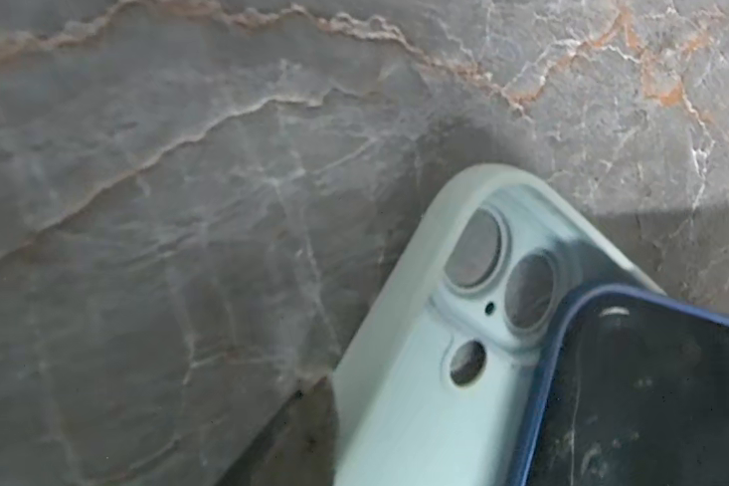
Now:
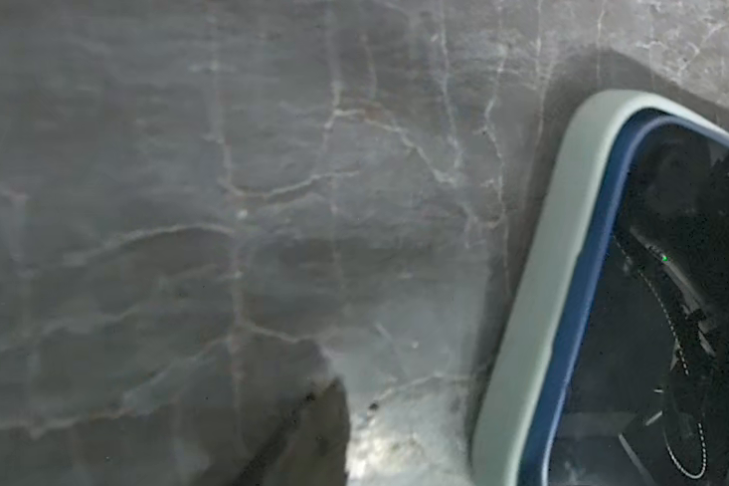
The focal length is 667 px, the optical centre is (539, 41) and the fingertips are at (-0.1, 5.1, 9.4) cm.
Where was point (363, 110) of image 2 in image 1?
[224, 352]
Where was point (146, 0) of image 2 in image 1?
out of view
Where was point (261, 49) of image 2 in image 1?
[95, 331]
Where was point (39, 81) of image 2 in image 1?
out of view
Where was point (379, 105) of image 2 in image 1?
[242, 341]
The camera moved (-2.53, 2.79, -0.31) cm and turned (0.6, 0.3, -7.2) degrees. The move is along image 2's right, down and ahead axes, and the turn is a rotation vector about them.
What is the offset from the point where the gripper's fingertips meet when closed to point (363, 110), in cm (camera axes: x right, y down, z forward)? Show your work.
Match in image 1: (224, 352)
Lens distortion: small
Corrected for the turn = (224, 352) rotated by (-0.6, -0.3, 7.2) degrees = (181, 319)
Parallax in y = 319 - 110 = 209 px
Pixels from centre = 319 - 41 = 278 px
Depth = (focal length × move down - pixels from centre × move ahead) / parallax = (667 × 2.79 - 278 × (-0.31)) / 209 = (1860.93 - (-86.18)) / 209 = 1947.11 / 209 = 9.3 cm
Right of the camera = (x - centre x) × depth / focal length = (363 - 539) × 9.3 / 667 = -2.5 cm
Down from the camera = (y - centre y) × depth / focal length = (110 - 41) × 9.3 / 667 = 1.0 cm
From the fingertips = (right, down, depth) - fingertips = (-2.5, 1.0, 9.3) - (-0.1, 5.1, 9.4) = (-2.4, -4.1, -0.1) cm
If I closed now, would that point be between the fingertips? no
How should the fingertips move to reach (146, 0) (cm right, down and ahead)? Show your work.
Match in image 1: out of view, so can't triangulate
Depth ≈ 8.1 cm
Right of the camera = (x - centre x) × depth / focal length = (146 - 539) × 8.1 / 667 = -4.8 cm
Down from the camera = (y - centre y) × depth / focal length = (0 - 41) × 8.1 / 667 = -0.5 cm
From the fingertips = (right, down, depth) - fingertips = (-4.8, -0.5, 8.1) - (-0.1, 5.1, 9.4) = (-4.7, -5.6, -1.3) cm
If I closed now, would that point be between the fingertips? no
